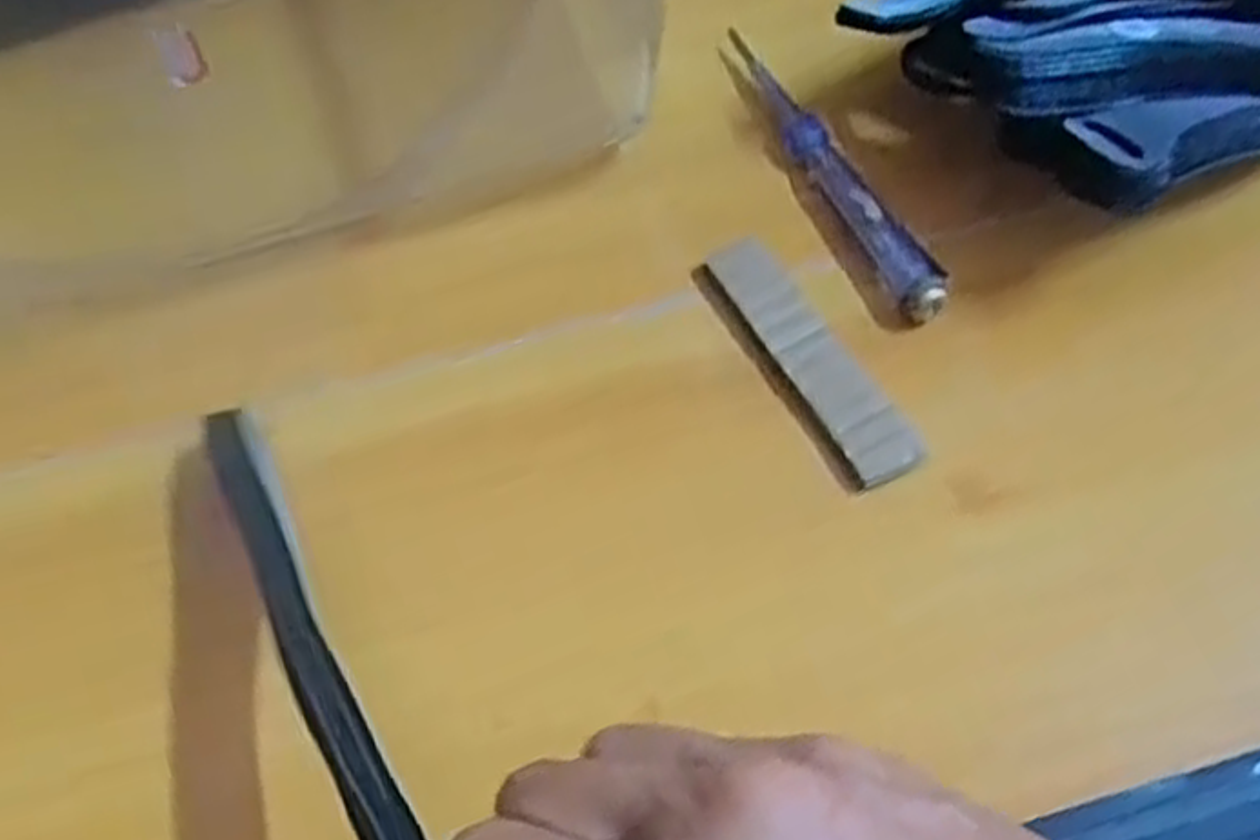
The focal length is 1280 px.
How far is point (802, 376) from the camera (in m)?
0.353
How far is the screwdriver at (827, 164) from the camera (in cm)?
38.4
